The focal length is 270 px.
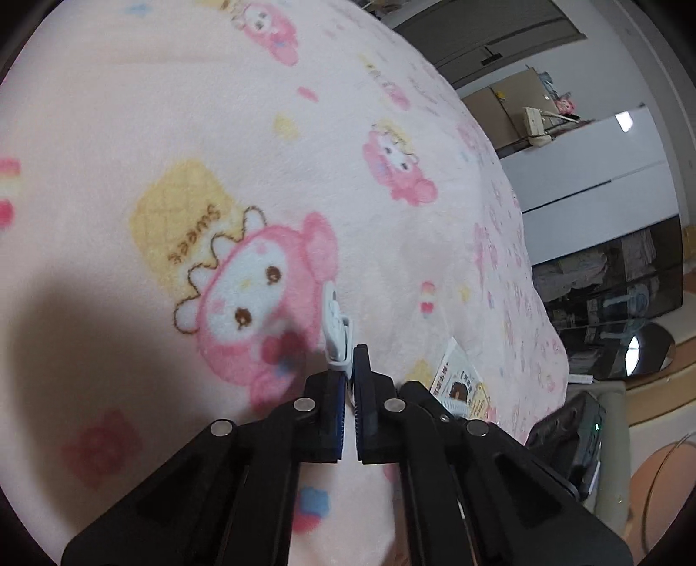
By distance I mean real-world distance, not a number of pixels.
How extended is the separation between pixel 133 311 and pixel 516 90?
6.755 feet

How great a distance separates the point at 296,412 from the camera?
0.247 feet

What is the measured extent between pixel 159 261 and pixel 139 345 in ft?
0.089

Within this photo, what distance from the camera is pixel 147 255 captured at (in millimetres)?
66

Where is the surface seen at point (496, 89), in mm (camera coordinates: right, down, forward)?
(1013, -1316, 1229)

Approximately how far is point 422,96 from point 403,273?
37.6 centimetres

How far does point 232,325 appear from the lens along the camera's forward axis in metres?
0.087

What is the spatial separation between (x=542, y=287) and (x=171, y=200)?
7.139ft

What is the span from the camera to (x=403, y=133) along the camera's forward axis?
0.730ft

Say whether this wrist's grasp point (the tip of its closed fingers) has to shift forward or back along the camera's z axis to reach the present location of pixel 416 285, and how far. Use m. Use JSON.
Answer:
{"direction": "forward", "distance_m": 0.057}

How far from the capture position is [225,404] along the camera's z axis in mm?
80

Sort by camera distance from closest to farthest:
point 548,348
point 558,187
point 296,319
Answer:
point 296,319 < point 548,348 < point 558,187

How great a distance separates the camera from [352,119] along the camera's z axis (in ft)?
0.553

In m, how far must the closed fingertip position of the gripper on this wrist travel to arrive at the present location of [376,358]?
0.026

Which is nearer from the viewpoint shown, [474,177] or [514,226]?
[474,177]

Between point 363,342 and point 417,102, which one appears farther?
point 417,102

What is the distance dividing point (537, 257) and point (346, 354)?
198.4 cm

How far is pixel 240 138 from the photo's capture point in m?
0.098

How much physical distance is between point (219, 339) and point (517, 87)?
6.731 ft

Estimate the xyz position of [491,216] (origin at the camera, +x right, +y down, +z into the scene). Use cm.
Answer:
(34.2, -16.0, 55.2)

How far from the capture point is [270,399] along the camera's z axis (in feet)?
0.308

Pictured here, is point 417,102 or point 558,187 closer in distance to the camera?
point 417,102

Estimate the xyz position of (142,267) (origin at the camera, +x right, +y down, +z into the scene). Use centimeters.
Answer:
(-6.3, -0.5, 6.5)

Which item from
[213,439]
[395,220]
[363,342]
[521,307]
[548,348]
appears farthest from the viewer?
[548,348]

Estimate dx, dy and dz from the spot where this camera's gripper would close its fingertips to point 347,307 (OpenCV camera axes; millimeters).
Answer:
(1, -23, 2)

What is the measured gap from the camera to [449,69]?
1592 millimetres

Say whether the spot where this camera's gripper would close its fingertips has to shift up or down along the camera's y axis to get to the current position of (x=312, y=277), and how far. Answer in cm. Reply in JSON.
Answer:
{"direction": "up", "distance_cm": 3.8}
